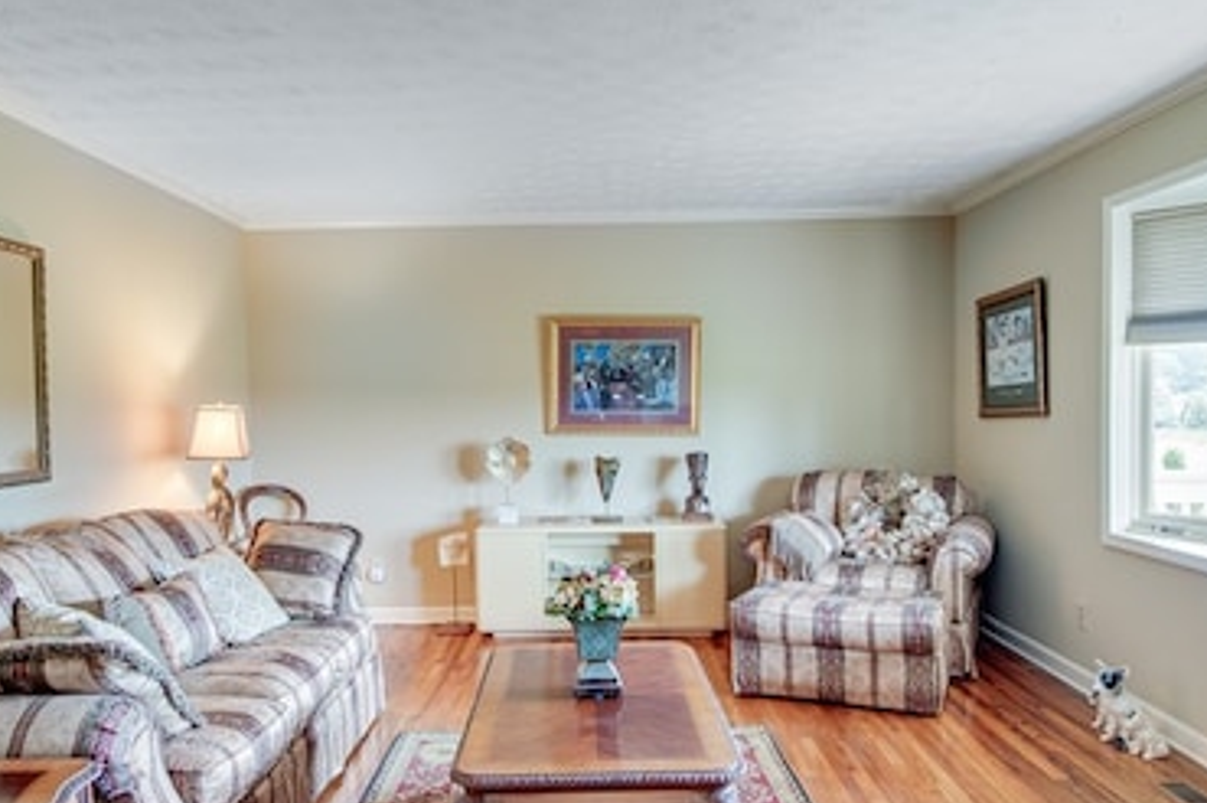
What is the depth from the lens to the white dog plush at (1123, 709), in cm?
303.9
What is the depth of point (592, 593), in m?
2.299
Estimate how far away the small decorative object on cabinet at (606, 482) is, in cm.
466.0
